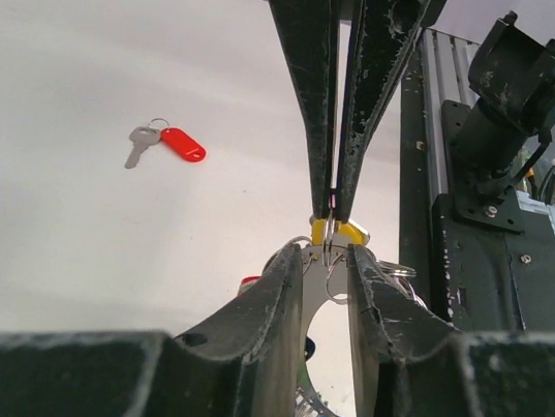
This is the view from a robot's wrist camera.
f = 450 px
How much distance separates the camera from pixel (306,120) (centimeters)?
About 14.0 cm
What's the distance from my viewpoint to pixel (187,321) (centimeters)?
About 30.3 cm
How far from the camera would you say pixel (388,344) is (centimeters)?
About 7.0 cm
I want to know how far pixel (516,300) is from the camera. Give it in centimeters.
About 34.7 cm
